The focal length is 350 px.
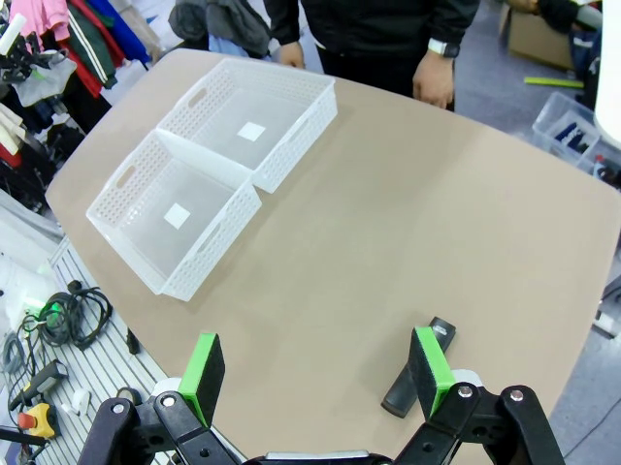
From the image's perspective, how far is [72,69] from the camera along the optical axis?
52.3 centimetres

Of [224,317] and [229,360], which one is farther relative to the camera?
[224,317]

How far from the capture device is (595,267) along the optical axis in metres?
0.361

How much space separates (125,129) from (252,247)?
0.561 m

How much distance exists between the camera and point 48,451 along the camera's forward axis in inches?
23.13

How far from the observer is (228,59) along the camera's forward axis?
2.152 feet

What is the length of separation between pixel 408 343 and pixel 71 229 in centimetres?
74.4

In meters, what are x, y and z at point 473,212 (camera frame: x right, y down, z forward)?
(0.222, -0.036, 0.449)

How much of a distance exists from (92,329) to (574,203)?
990 millimetres

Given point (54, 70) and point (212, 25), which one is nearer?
point (54, 70)

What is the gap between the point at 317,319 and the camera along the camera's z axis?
44.6cm

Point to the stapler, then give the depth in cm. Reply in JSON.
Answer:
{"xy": [396, 395], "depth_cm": 35.8}

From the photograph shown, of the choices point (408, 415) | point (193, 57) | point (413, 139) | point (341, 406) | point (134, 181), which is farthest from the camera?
point (193, 57)

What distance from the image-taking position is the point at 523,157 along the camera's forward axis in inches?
18.13

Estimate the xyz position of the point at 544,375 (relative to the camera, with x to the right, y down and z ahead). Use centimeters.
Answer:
(27.6, 16.2, 33.2)

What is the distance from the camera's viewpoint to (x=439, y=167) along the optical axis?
1.620 feet

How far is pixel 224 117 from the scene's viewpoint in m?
0.678

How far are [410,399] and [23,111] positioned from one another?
6.820ft
